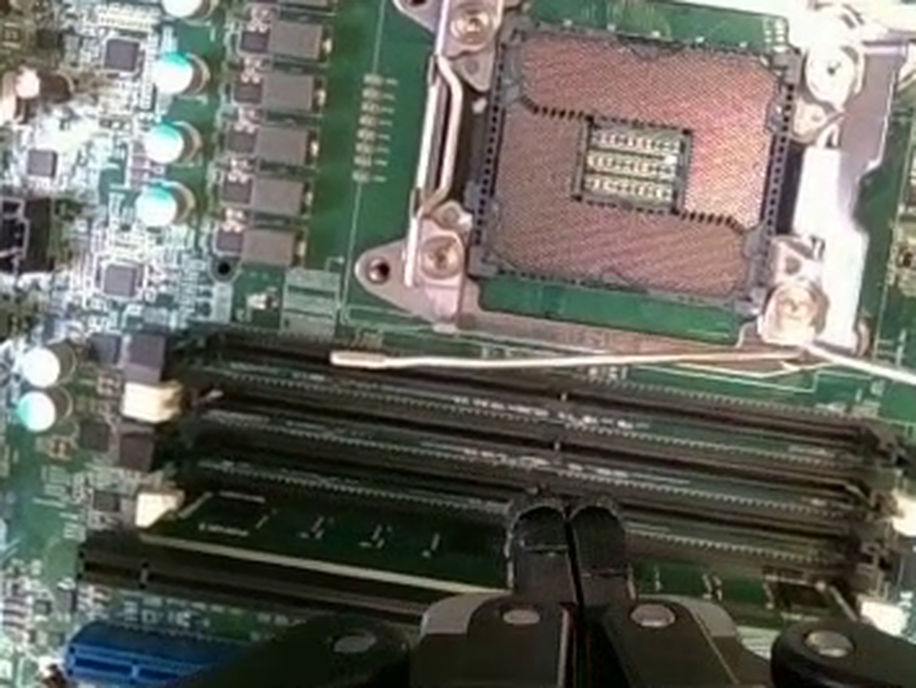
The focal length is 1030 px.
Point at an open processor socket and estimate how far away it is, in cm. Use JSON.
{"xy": [629, 157], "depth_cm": 20.2}
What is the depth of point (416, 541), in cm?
19.6
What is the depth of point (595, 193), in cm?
20.2
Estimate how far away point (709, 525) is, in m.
0.204
